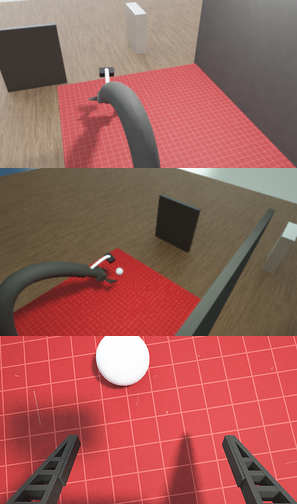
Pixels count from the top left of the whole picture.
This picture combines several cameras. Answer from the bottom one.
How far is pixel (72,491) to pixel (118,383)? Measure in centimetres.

9.9 cm

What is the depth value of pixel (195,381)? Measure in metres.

0.178 m

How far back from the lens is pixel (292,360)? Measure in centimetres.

17.8 cm

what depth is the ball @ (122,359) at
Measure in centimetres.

14.0 cm

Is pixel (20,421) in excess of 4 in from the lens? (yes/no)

yes

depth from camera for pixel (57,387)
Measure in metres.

0.181 m

